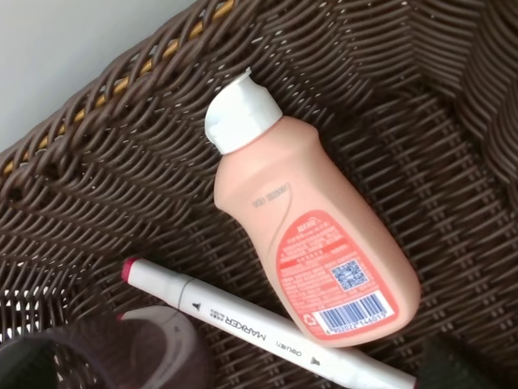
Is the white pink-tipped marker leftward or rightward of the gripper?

Right.

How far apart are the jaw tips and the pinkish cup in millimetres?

Around 119 mm.

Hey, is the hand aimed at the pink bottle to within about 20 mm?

No.

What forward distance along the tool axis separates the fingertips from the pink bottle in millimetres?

Around 97 mm.

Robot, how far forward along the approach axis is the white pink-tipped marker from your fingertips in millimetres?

Around 120 mm.

